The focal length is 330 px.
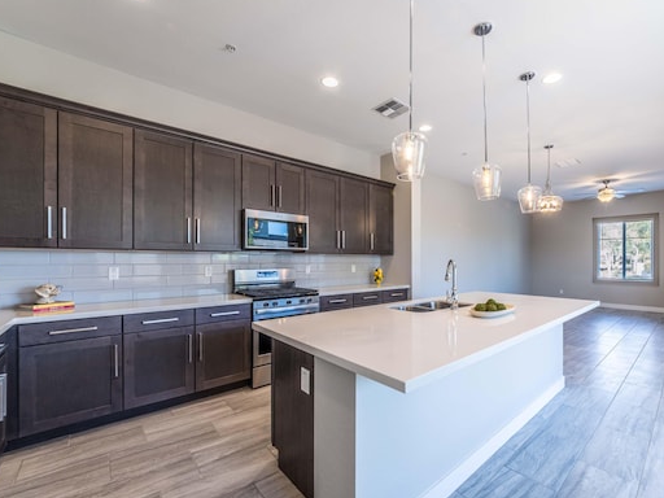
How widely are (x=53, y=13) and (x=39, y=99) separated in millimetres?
575

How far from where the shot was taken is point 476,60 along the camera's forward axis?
2579 mm

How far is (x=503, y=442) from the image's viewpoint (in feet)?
7.08

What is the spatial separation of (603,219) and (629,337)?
435 cm

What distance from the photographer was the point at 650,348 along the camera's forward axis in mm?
4221

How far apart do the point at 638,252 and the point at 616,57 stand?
24.2ft

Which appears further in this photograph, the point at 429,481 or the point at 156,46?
the point at 156,46

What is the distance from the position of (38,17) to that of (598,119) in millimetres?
5162

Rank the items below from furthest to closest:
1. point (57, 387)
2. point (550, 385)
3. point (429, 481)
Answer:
point (550, 385)
point (57, 387)
point (429, 481)

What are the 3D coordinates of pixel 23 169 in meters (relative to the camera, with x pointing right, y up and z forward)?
(-2.13, 0.55, 2.47)

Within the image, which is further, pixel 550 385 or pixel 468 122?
pixel 468 122

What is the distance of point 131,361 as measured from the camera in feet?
8.64

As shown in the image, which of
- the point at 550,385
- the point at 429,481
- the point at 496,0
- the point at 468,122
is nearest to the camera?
the point at 429,481

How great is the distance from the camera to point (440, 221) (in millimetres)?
6378

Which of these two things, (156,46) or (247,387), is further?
(247,387)

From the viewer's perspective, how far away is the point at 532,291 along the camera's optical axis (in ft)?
29.8

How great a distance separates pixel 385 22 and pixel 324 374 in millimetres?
2277

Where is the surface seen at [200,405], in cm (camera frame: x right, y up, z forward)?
(-114, -138, 292)

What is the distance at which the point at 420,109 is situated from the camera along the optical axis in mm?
3497

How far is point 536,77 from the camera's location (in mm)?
2750

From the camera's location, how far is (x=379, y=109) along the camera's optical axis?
3.51 m

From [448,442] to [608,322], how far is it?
6357 millimetres

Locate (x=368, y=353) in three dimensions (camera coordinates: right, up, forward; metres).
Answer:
(0.16, -0.44, 1.33)
